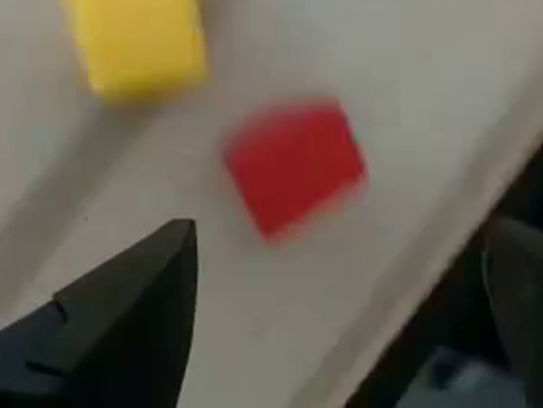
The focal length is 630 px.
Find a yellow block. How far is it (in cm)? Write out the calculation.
Pixel: (131, 6)
Edges: (70, 23), (199, 1)
Apparent size = √((199 - 70)² + (23 - 1)²) = 131 px
Real size ≈ 3.1 cm
Depth = focal length × real size / apparent size = 630 × 3.1 / 131 = 14.9 cm
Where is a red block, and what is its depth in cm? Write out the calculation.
Pixel: (295, 166)
Edges: (239, 191), (349, 136)
Apparent size = √((349 - 239)² + (191 - 136)²) = 123 px
Real size ≈ 3.7 cm
Depth = focal length × real size / apparent size = 630 × 3.7 / 123 = 19.0 cm
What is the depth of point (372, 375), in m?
0.241
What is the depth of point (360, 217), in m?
0.223
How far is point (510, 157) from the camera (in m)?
0.248
